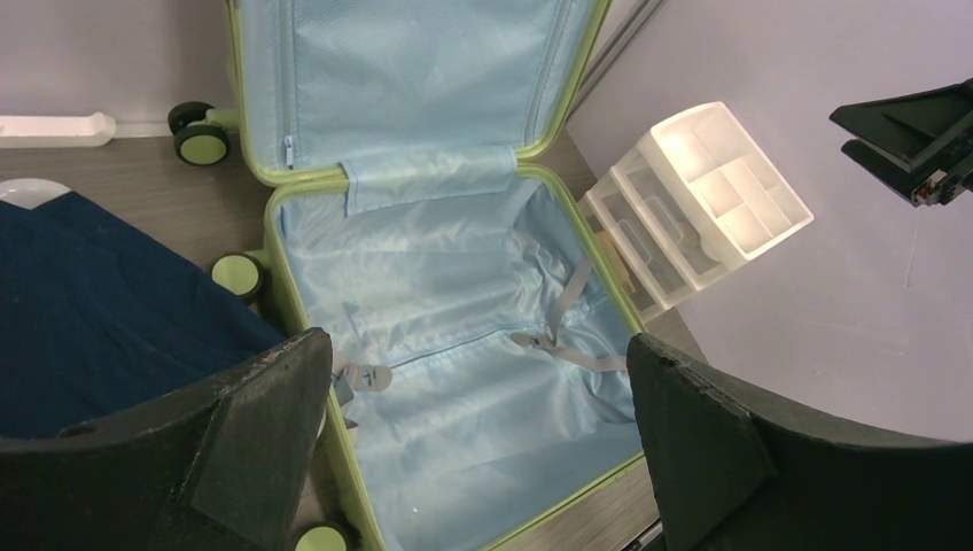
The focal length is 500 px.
How close are the fingertips to the navy cloth near (123, 326), distance-wise?
[1] 8 centimetres
[2] 37 centimetres
[3] 17 centimetres
[4] 80 centimetres
2
